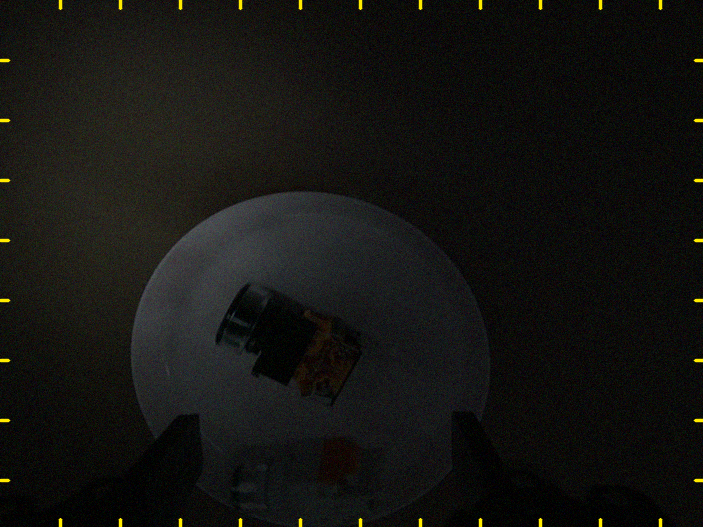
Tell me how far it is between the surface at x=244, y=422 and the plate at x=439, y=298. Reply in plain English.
The distance from the surface at x=244, y=422 to the plate at x=439, y=298 is 5.2 inches.
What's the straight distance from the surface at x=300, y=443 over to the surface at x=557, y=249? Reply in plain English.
The Euclidean distance from the surface at x=300, y=443 to the surface at x=557, y=249 measures 6.9 inches.
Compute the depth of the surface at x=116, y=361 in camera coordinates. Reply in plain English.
The range from the camera to the surface at x=116, y=361 is 9.5 inches.
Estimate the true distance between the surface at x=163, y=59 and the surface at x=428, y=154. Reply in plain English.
In the real scene, the surface at x=163, y=59 and the surface at x=428, y=154 are separated by 5.5 inches, point to point.
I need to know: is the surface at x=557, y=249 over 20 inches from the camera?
No
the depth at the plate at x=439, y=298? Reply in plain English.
The camera sees the plate at x=439, y=298 at a depth of 8.7 inches.
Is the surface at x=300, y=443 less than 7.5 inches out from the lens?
No
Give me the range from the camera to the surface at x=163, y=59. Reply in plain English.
From where the picture was taken, the surface at x=163, y=59 is about 8.2 inches away.
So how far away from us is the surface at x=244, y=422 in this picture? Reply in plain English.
Seen from the camera, the surface at x=244, y=422 lies at a depth of 9.5 inches.
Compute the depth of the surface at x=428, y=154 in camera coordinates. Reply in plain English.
The z-distance from the camera to the surface at x=428, y=154 is 8.4 inches.
